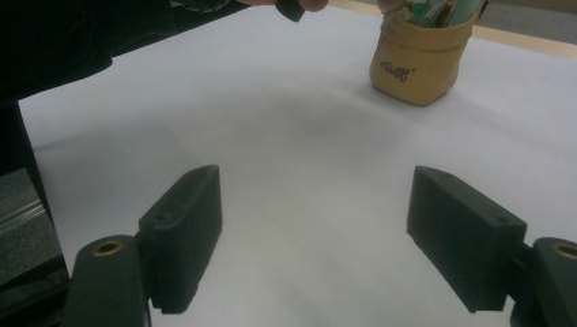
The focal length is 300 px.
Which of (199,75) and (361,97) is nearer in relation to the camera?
(361,97)

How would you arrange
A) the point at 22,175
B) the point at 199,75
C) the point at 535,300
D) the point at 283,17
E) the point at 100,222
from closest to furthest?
1. the point at 535,300
2. the point at 100,222
3. the point at 199,75
4. the point at 283,17
5. the point at 22,175

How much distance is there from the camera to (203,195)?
8.2 cm

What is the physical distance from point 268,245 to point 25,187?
4.763ft

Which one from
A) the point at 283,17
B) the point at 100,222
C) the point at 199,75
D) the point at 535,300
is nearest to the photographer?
the point at 535,300

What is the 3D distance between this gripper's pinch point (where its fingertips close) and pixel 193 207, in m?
0.050

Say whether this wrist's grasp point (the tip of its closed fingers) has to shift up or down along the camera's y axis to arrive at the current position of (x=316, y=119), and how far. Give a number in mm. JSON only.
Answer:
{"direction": "up", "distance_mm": 51}

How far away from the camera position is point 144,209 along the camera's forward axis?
0.236 m

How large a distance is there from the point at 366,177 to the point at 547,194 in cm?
12.4

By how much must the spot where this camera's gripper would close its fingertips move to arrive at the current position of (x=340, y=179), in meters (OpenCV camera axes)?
(0.034, 0.006, 0.126)

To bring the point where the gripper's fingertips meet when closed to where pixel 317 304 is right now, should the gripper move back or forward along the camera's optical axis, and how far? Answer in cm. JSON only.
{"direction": "forward", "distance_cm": 5.8}

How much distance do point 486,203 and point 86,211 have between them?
0.274m

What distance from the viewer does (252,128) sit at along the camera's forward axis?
0.298 metres

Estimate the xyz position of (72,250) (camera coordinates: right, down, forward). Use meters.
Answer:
(-0.158, 0.063, 0.215)

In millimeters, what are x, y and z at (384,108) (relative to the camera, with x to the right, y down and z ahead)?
(98, -56, 299)

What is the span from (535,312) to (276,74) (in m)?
0.350

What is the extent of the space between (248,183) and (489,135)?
0.212 m

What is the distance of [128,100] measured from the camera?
36.4 centimetres

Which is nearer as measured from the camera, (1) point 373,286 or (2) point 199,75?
(1) point 373,286

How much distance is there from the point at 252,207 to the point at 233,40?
33.7cm

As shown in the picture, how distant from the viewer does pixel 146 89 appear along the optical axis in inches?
14.97

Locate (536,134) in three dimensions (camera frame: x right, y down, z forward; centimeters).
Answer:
(21.2, -2.5, 25.0)

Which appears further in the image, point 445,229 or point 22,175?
point 22,175

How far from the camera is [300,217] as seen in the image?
21.6cm

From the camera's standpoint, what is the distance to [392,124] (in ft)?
0.916

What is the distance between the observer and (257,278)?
18.6cm

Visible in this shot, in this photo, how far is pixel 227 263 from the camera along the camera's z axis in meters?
0.195
